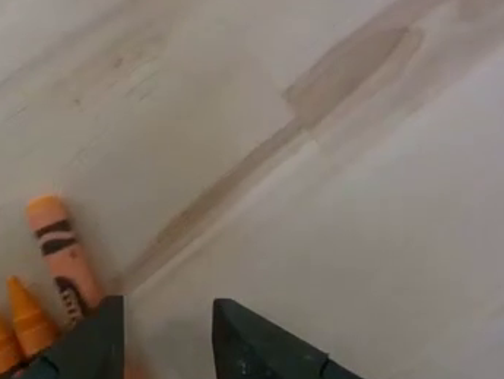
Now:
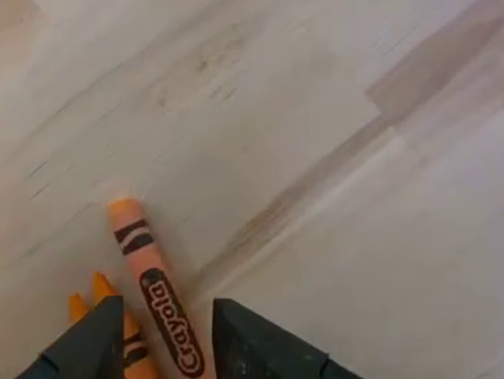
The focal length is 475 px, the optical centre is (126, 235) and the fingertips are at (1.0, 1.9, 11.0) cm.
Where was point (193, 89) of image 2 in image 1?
[110, 86]
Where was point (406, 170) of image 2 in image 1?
[321, 173]
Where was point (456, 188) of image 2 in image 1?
[368, 193]
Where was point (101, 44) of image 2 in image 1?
[12, 37]
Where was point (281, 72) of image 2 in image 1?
[198, 72]
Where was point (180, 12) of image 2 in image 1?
[94, 7]
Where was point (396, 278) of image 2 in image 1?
[314, 282]
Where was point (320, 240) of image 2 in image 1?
[240, 243]
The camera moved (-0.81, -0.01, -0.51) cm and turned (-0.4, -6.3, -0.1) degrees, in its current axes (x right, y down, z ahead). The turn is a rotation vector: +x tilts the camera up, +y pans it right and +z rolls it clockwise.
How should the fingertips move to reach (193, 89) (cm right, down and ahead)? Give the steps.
In image 1: (110, 86)
Lens distortion: small
Without the rotation = (110, 86) rotated by (0.4, 6.3, 0.1) degrees = (163, 82)
Disparity in x = 163 - 193 = -30 px
Pixels from centre = 163 - 126 = 37 px
Depth = (focal length * move right - pixels from centre * move ahead) / disparity = (475 * (-0.81) - 37 * (-0.51)) / (-30) = (-384.75 - (-18.87)) / (-30) = -365.88 / (-30) = 12.2 cm
Right of the camera = (x - centre x) * depth / focal length = (193 - 126) * 12.2 / 475 = 1.7 cm
Down from the camera = (y - centre y) * depth / focal length = (89 - 235) * 12.2 / 475 = -3.7 cm
From the fingertips = (right, down, depth) - fingertips = (1.7, -3.7, 12.2) - (1.0, 1.9, 11.0) = (0.7, -5.6, 1.2) cm
Would closing now pinch that exact spot? no
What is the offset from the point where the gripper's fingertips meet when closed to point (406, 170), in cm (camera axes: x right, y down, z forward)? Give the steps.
In image 1: (321, 173)
Lens distortion: small, but the point shifts too little to triangulate reliably
Depth by eye: about 11.1 cm
Right of the camera = (x - centre x) * depth / focal length = (406 - 126) * 11.1 / 475 = 6.5 cm
Down from the camera = (y - centre y) * depth / focal length = (170 - 235) * 11.1 / 475 = -1.5 cm
From the fingertips = (right, down, depth) - fingertips = (6.5, -1.5, 11.1) - (1.0, 1.9, 11.0) = (5.5, -3.4, 0.1) cm
Would closing now pinch that exact spot? no
